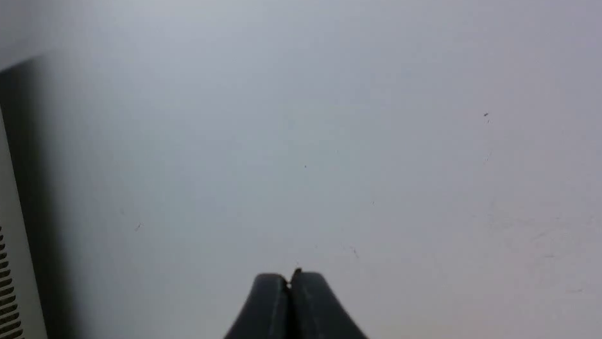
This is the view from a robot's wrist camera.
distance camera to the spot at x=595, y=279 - 609 millimeters
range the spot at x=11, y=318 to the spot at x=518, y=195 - 890 millimeters
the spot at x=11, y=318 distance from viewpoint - 1035 millimeters
